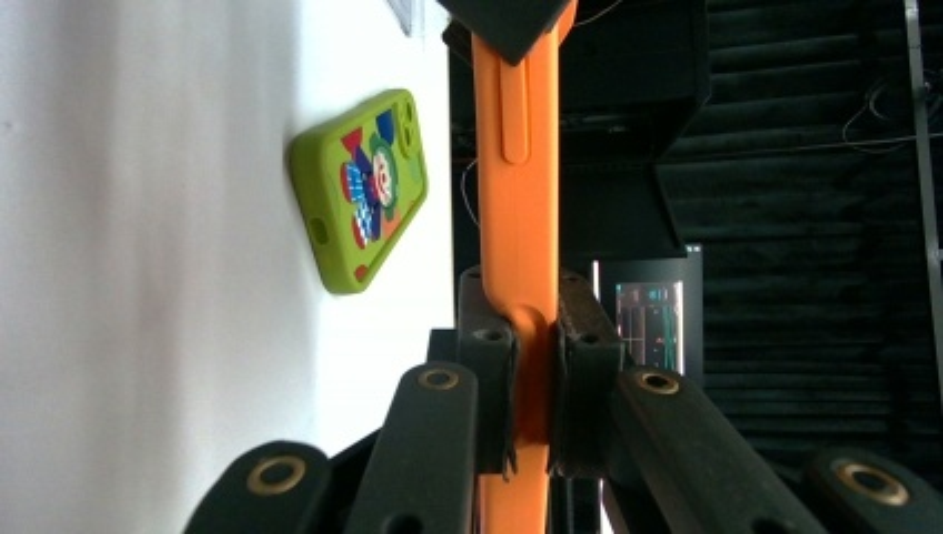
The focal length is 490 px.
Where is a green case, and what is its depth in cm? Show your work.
Pixel: (354, 156)
Endpoints: (344, 113), (386, 254)
Apparent size = √((386 - 344)² + (254 - 113)²) = 147 px
Actual size ≈ 7.6 cm
Distance = focal length × actual size / apparent size = 490 × 7.6 / 147 = 25.3 cm
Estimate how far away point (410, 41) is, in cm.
35.9
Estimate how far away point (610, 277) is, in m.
1.394
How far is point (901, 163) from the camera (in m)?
1.733
